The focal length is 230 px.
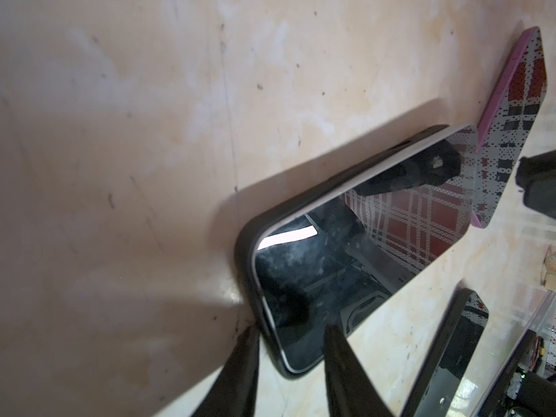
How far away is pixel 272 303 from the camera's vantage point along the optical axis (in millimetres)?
89

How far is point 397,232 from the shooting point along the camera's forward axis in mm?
115

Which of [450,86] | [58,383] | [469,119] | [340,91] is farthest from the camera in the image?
[469,119]

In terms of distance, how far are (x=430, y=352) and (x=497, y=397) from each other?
0.877ft

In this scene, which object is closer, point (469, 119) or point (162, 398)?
point (162, 398)

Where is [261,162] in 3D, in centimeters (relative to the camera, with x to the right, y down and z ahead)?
(-0.6, -1.6, 8.7)

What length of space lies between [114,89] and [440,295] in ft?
0.77

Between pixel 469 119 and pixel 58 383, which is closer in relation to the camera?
pixel 58 383

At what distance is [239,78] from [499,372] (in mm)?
504

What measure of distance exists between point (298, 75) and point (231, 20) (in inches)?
1.08

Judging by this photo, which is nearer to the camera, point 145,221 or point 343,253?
point 145,221

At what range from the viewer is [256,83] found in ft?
0.27

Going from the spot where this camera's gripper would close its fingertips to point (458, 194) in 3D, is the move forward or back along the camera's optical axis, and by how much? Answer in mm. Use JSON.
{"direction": "forward", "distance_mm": 39}

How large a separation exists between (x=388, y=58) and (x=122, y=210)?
0.12m

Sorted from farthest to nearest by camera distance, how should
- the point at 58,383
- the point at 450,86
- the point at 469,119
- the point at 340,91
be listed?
the point at 469,119 > the point at 450,86 > the point at 340,91 > the point at 58,383

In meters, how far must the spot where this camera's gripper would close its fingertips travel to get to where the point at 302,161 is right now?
0.07

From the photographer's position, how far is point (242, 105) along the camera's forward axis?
0.262 feet

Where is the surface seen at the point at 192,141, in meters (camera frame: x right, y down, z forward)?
(-0.026, -0.020, 0.075)

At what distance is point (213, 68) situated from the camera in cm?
7.4

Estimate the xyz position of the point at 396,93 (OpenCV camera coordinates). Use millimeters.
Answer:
(61, -55, 116)

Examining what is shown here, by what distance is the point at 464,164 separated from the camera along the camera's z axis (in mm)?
129

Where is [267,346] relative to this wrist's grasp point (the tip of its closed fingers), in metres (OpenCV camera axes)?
(-0.010, 0.003, 0.004)

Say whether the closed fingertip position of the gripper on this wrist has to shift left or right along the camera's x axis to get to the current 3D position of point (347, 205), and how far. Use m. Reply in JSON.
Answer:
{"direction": "right", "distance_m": 0.024}

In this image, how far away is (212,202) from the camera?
0.08 metres

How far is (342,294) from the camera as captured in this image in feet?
0.34

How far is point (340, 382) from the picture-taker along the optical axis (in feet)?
0.21

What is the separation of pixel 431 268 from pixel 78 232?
202mm
